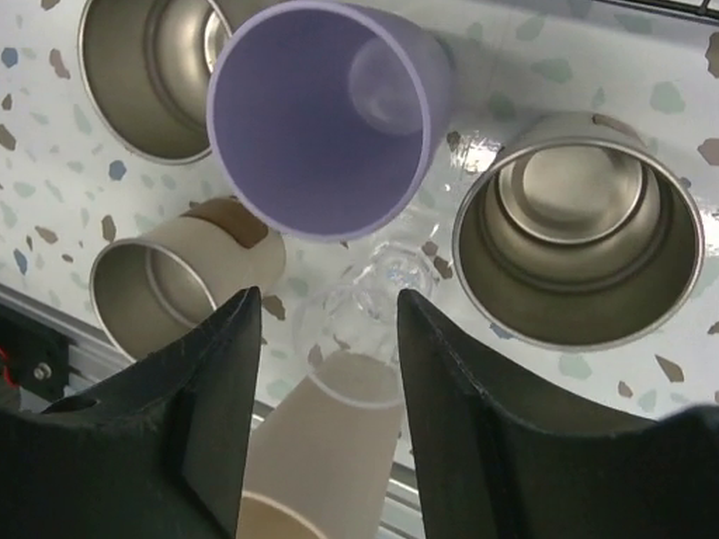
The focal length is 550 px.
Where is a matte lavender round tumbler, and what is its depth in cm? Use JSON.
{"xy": [329, 107], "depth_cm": 24.5}
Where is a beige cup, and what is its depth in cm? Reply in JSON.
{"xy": [157, 282], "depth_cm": 31.7}
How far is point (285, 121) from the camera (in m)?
0.215
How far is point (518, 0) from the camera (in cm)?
23.5
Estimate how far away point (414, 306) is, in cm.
12.5
